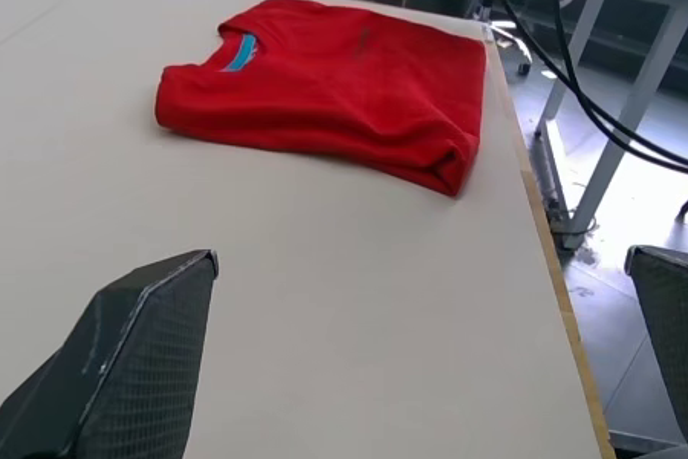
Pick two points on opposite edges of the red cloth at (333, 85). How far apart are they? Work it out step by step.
Real size ≈ 20.8 cm
Edges: (210, 58), (479, 118)
Apparent size = sqrt((479 - 210)^2 + (118 - 58)^2) = 276 px
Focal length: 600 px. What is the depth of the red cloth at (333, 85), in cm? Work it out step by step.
Depth = focal length * real size / apparent size = 600 * 20.8 / 276 = 45.2 cm
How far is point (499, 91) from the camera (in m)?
0.506
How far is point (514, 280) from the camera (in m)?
0.311
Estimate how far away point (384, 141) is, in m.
0.383
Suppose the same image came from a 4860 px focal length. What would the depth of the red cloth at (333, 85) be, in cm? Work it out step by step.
Depth = focal length * real size / apparent size = 4860 * 20.8 / 276 = 366.3 cm
